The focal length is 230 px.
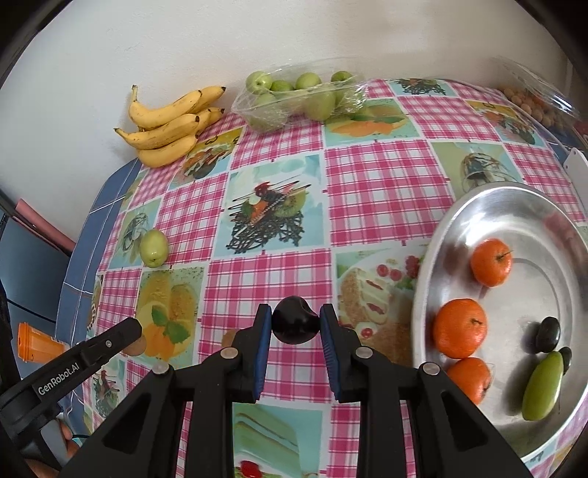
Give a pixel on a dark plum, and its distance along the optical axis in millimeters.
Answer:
(294, 323), 116 millimeters

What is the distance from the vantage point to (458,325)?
0.10 m

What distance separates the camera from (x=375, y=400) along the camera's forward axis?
0.177ft

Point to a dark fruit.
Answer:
(548, 333)

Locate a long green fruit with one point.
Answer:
(542, 386)

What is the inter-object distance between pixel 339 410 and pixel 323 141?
10.71 inches

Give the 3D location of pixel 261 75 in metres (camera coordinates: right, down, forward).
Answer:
(-0.048, -0.271, 0.265)

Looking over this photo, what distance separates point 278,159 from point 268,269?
0.459 ft

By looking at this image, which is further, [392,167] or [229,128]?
[229,128]

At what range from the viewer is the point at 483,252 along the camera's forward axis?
12.0 cm

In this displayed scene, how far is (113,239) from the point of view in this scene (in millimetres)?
328

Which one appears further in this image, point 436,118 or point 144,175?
point 144,175

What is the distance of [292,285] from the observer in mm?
185

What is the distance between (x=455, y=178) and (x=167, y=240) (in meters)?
0.33

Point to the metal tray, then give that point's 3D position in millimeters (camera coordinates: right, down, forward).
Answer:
[422, 294], at (79, 26, 120)

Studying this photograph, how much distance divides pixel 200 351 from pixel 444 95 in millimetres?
481

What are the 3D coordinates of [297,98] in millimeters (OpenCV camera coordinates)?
(6, -187, 228)

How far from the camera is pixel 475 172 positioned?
0.558 ft

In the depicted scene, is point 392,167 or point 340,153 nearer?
point 392,167

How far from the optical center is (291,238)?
0.671 ft

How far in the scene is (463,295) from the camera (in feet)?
0.44
